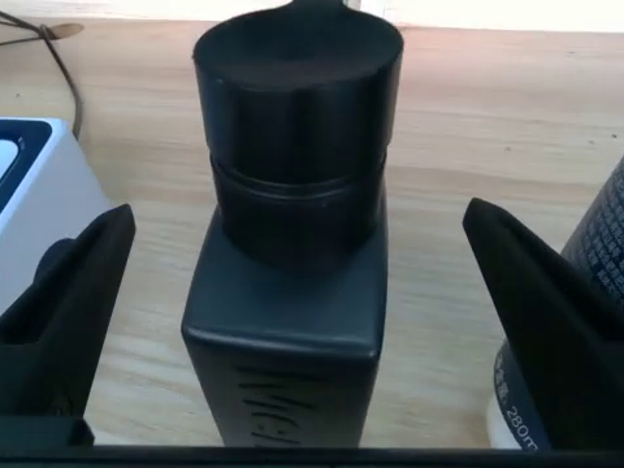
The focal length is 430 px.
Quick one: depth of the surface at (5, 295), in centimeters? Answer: about 14.4 cm
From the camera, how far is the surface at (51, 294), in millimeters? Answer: about 81 mm
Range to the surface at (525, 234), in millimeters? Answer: about 107 mm
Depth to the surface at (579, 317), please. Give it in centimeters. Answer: about 8.6 cm
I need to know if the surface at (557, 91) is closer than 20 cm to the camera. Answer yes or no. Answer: no
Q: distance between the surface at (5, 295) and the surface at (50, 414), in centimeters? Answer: about 10.0 cm
